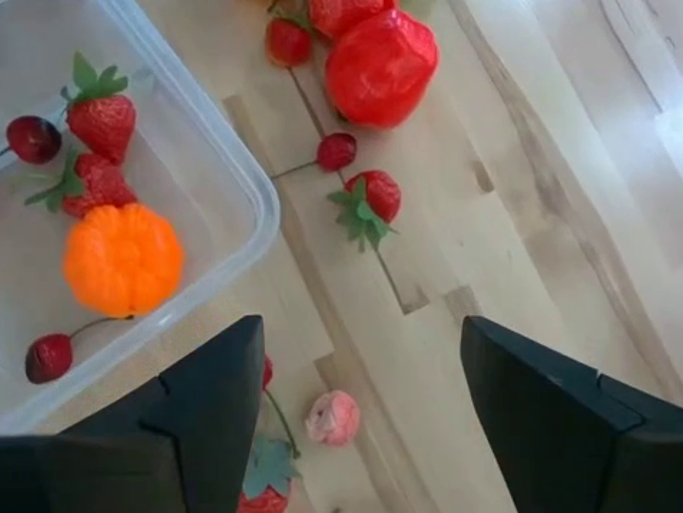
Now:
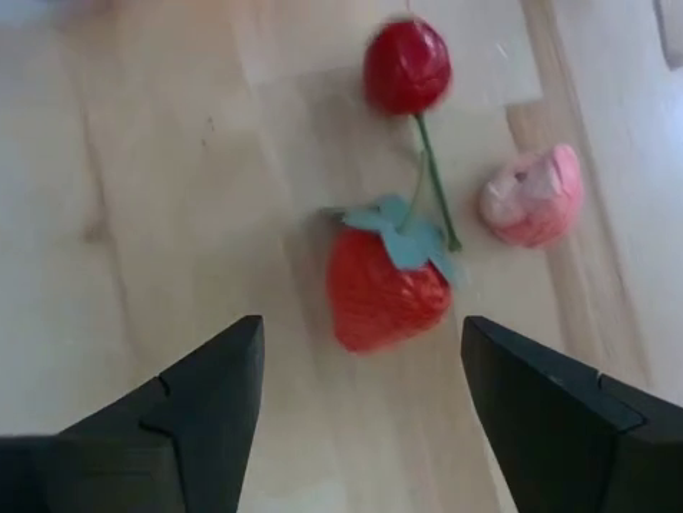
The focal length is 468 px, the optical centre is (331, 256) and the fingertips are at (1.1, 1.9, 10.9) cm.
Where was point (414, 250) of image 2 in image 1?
[260, 481]
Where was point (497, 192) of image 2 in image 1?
[309, 425]
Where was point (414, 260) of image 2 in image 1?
[259, 489]
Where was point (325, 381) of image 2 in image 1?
out of view
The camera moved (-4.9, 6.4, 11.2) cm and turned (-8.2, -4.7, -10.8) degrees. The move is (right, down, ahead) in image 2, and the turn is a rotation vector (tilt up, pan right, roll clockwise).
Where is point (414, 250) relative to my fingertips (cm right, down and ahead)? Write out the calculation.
In image 1: (260, 481)
Lens distortion: small
With the camera's turn undone = (260, 481) rotated by (8.2, 4.7, 10.8) degrees = (269, 389)
Parallax in x = 269 - 414 = -145 px
Pixels from centre = 269 - 331 = -62 px
Depth = (focal length × move right - pixels from centre × move ahead) / parallax = (468 × (-4.9) - (-62) × 11.2) / (-145) = (-2293.2 - (-694.4)) / (-145) = -1598.8 / (-145) = 11.0 cm
Right of the camera = (x - centre x) × depth / focal length = (414 - 331) × 11.0 / 468 = 2.0 cm
Down from the camera = (y - centre y) × depth / focal length = (250 - 256) × 11.0 / 468 = -0.1 cm
From the fingertips = (right, down, depth) - fingertips = (2.0, -0.1, 11.0) - (1.1, 1.9, 10.9) = (0.9, -2.0, 0.1) cm
If I closed now, would that point be between the fingertips? no
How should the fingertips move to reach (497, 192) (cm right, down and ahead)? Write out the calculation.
In image 1: (309, 425)
Lens distortion: small
With the camera's turn undone = (309, 425) rotated by (8.2, 4.7, 10.8) degrees = (324, 349)
Parallax in x = 324 - 497 = -173 px
Pixels from centre = 324 - 331 = -7 px
Depth = (focal length × move right - pixels from centre × move ahead) / parallax = (468 × (-4.9) - (-7) × 11.2) / (-173) = (-2293.2 - (-78.4)) / (-173) = -2214.8 / (-173) = 12.8 cm
Right of the camera = (x - centre x) × depth / focal length = (497 - 331) × 12.8 / 468 = 4.5 cm
Down from the camera = (y - centre y) × depth / focal length = (192 - 256) × 12.8 / 468 = -1.8 cm
From the fingertips = (right, down, depth) - fingertips = (4.5, -1.8, 12.8) - (1.1, 1.9, 10.9) = (3.4, -3.7, 1.9) cm
If I closed now, would that point be between the fingertips? no
